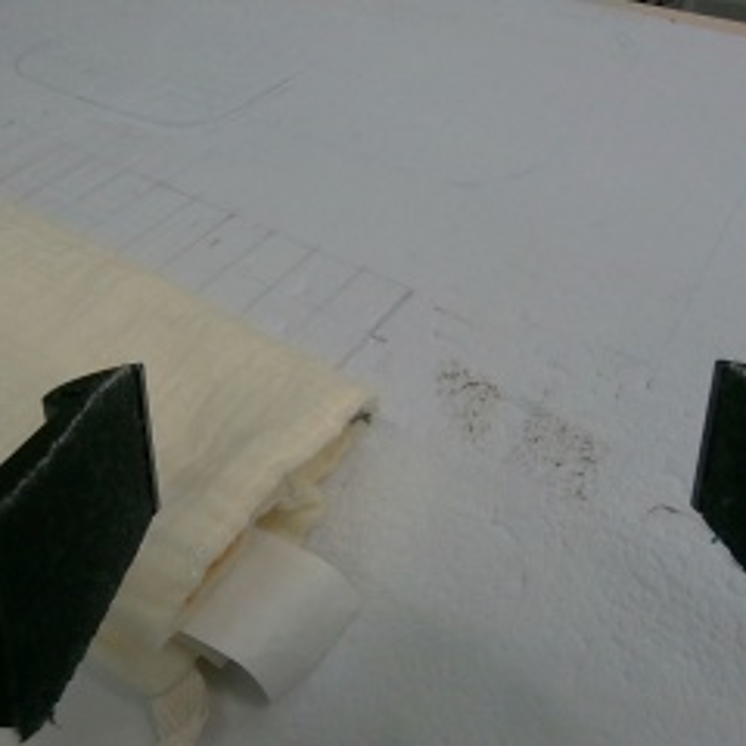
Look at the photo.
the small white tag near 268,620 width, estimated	3.0 cm
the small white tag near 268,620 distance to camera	14.6 cm
